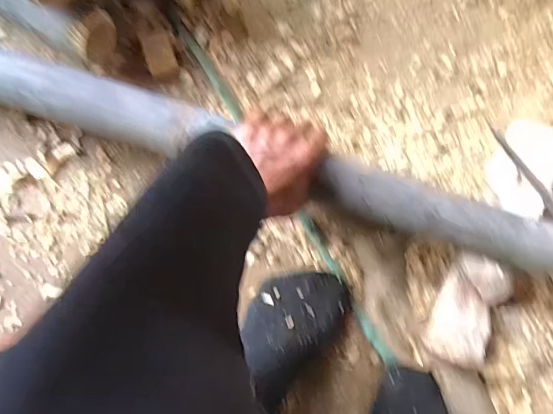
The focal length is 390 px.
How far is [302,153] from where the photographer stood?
1.262 ft

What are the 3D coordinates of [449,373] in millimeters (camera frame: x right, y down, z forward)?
(219, 211, 493)

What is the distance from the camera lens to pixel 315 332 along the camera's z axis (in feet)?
1.518

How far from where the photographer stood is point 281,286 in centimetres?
49.1

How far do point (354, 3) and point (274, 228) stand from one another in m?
0.320

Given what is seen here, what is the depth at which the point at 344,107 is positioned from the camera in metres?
0.517

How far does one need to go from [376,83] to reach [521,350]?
1.296 ft

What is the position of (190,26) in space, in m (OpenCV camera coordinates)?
(-0.114, -0.237, 0.503)

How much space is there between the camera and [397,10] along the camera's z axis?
52.2cm

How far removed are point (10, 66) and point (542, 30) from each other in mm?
656

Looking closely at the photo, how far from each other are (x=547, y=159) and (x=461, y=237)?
16.6cm

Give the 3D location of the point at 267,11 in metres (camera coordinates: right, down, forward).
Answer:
(-0.012, -0.262, 0.515)

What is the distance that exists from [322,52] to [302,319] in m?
0.347

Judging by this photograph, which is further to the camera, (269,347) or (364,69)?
(364,69)

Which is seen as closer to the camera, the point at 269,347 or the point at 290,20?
the point at 269,347

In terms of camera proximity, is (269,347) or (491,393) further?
(491,393)

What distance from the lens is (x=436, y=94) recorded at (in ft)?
1.706

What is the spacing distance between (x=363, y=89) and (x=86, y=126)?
348 mm

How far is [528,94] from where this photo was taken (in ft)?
1.703

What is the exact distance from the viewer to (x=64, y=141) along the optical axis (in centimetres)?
49.4

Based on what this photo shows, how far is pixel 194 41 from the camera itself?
0.505 m
